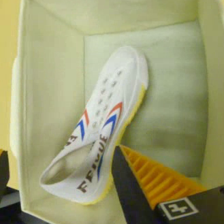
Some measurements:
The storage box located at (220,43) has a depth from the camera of 163 mm.
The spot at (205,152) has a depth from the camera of 292 mm.
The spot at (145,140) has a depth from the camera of 323 mm.
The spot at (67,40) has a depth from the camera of 291 mm.
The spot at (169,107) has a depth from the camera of 311 mm.
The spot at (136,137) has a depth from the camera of 328 mm.
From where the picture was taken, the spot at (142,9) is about 247 mm away.
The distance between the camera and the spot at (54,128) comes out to 271 mm.
